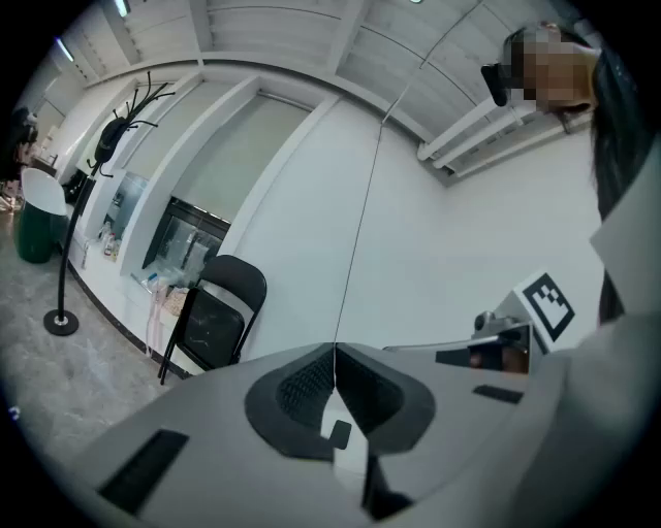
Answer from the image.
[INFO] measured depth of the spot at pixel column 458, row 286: 1.278 meters.
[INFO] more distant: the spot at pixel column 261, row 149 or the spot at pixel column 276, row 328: The spot at pixel column 261, row 149.
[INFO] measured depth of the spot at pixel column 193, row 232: 1.047 meters.
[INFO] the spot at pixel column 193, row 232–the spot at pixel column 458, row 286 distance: 2.456 meters.
